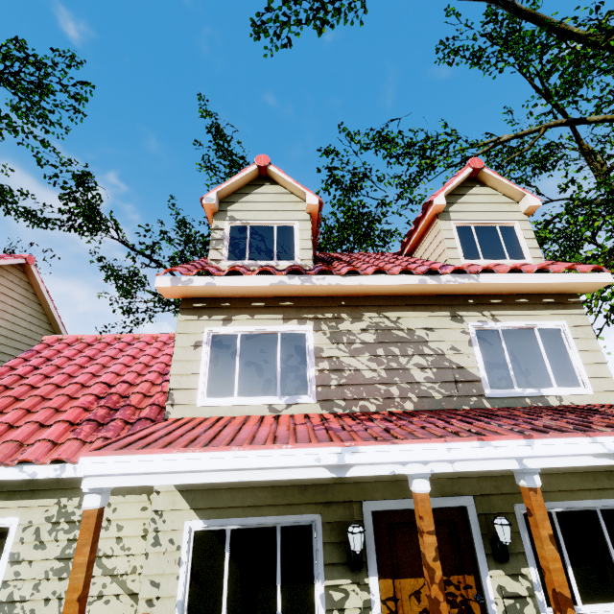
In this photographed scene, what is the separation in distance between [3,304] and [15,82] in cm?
1904

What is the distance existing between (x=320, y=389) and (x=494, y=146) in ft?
39.5

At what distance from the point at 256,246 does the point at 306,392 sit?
3181mm

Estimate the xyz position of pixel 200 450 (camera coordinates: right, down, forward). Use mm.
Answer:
(-1068, 1432, 3064)

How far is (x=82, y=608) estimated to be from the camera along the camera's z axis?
2748 mm

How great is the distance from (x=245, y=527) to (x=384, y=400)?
2888 millimetres

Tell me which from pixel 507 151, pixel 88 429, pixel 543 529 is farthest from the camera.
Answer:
pixel 507 151

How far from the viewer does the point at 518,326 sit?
599 cm

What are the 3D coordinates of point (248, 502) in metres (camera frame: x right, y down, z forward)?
(-0.88, 2.94, 4.63)

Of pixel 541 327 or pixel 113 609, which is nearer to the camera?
pixel 113 609

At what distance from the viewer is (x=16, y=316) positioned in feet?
33.9

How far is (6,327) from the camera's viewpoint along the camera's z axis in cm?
991

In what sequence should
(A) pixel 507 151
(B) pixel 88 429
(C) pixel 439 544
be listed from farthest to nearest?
(A) pixel 507 151, (B) pixel 88 429, (C) pixel 439 544

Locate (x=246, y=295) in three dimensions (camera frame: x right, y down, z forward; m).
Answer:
(-1.16, -0.23, 5.86)

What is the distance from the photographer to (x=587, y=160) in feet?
74.7

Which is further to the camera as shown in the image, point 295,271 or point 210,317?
point 295,271

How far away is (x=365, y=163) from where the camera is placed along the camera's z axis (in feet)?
57.4

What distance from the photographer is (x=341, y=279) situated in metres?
5.66

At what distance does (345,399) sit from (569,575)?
402 cm

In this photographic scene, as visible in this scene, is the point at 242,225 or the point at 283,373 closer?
the point at 283,373

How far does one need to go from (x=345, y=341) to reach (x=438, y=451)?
2745 millimetres

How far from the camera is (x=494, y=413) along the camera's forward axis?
4648 millimetres

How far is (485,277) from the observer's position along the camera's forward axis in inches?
228
